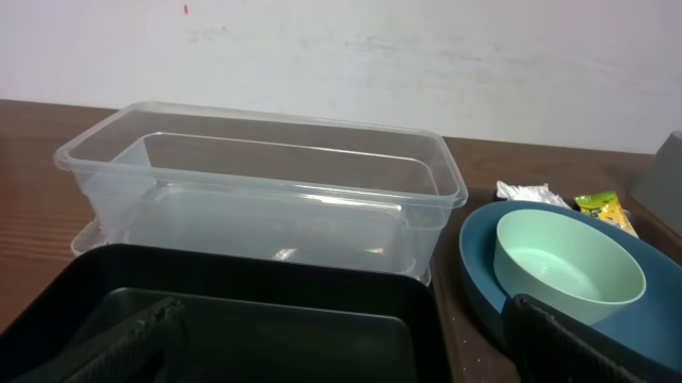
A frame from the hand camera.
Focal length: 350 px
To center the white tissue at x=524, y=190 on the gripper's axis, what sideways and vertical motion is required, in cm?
22.5 to the right and 11.5 down
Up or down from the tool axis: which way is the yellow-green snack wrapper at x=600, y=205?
down
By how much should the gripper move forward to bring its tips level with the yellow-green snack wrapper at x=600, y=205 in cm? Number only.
29.6
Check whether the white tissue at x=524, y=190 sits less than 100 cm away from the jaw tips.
yep
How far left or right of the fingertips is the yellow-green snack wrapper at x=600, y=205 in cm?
31.1 to the right
